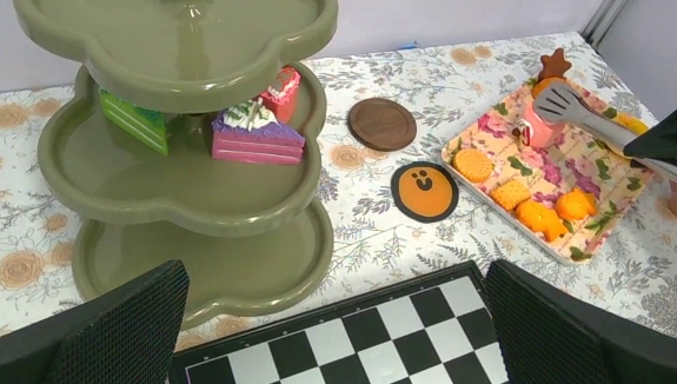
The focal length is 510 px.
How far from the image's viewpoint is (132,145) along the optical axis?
1.321ft

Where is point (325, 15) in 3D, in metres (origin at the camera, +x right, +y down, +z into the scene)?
(-0.009, -0.120, 0.347)

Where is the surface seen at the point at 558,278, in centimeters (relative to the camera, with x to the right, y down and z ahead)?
(24.6, 9.7, 55.7)

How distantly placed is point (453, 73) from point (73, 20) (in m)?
0.548

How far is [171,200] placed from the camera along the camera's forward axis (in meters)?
0.362

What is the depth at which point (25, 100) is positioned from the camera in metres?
0.588

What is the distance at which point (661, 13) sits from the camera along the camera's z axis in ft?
2.595

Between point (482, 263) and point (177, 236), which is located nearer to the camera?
point (177, 236)

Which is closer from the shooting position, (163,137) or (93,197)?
(93,197)

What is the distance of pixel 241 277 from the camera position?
491 millimetres

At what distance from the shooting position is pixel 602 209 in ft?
2.052

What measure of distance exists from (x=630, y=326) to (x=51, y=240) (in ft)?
1.701

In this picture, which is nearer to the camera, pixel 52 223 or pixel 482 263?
pixel 52 223

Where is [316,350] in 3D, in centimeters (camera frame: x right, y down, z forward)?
(-2.0, 14.0, 44.5)

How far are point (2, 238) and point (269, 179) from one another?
0.933 feet

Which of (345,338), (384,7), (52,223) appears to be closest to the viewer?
(345,338)

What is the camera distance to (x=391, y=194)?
59.1cm

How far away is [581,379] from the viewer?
0.299ft

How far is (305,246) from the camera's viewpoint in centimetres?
52.1

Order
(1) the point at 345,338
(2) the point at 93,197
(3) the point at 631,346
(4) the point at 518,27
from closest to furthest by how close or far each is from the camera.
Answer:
(3) the point at 631,346
(2) the point at 93,197
(1) the point at 345,338
(4) the point at 518,27

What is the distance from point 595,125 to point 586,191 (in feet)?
0.333

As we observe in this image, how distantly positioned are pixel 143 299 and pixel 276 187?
0.282 meters

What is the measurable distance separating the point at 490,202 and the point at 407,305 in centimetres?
18.4
